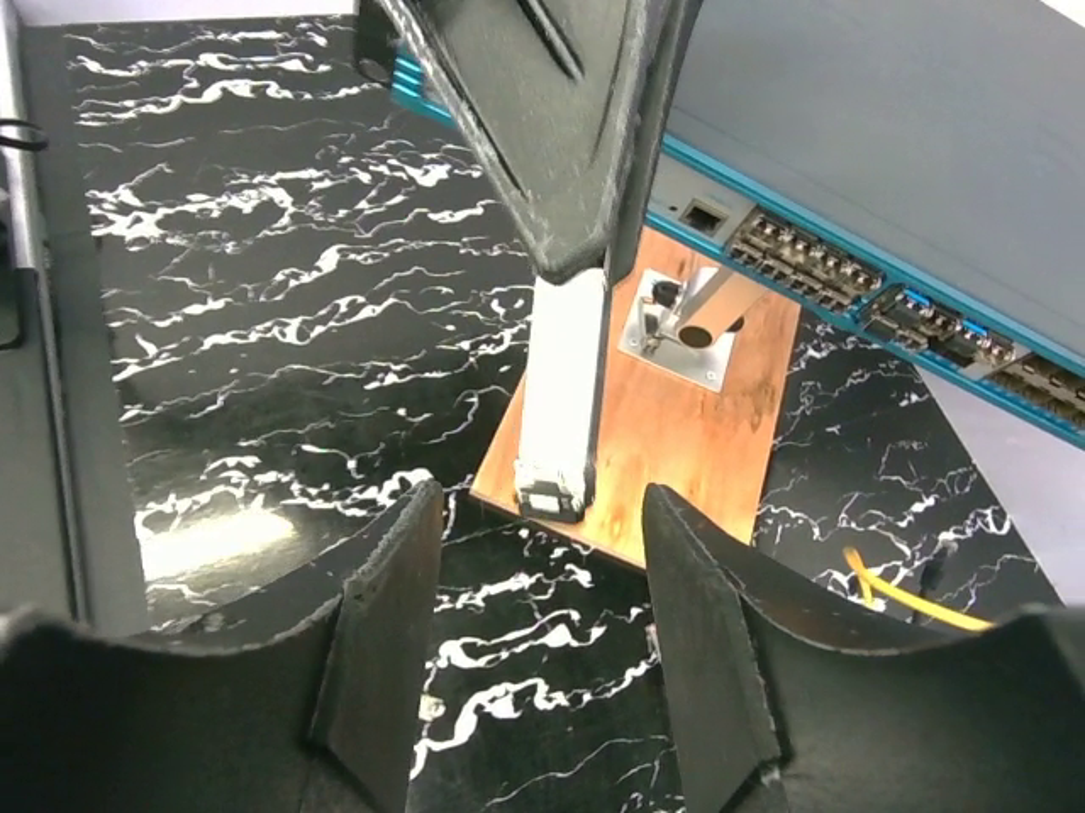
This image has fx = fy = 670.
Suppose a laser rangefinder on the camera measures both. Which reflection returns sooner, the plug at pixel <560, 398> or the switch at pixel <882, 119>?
The plug
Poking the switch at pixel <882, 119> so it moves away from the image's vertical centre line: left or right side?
Left
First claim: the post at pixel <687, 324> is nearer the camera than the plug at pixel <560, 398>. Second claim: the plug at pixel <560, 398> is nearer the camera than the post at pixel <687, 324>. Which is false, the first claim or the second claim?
The first claim
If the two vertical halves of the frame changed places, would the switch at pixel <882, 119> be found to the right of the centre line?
No
